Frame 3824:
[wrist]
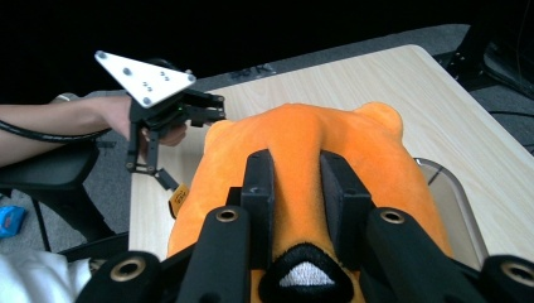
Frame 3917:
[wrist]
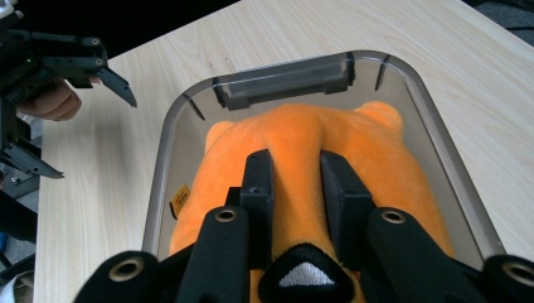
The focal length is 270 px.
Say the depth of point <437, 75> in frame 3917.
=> about 31.4 cm
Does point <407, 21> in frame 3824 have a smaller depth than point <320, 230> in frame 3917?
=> no
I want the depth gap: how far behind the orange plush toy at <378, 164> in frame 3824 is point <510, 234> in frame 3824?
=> about 24.3 cm
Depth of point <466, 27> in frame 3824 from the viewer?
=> about 171.2 cm
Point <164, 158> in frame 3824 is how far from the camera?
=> about 46.3 cm
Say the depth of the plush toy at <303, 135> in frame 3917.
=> about 10.7 cm
